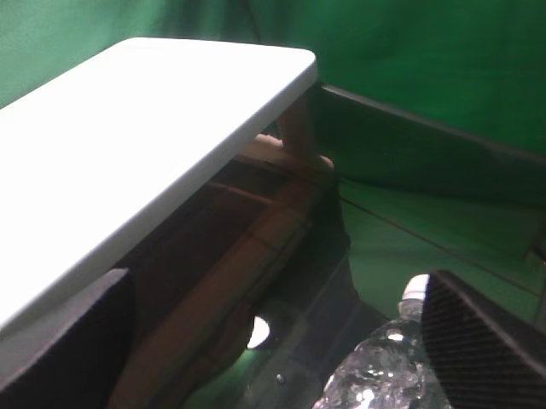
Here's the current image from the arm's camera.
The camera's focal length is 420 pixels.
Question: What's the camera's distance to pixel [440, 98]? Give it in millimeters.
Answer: Depth: 515 mm.

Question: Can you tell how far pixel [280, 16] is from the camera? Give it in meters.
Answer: It's 0.62 m away.

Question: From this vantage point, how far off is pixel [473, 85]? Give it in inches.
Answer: 19 in or so.

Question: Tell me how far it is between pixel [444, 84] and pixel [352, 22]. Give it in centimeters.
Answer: Somewhere around 14 cm.

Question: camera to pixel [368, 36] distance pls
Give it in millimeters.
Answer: Maybe 541 mm.

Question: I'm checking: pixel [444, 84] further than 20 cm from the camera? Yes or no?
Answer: yes

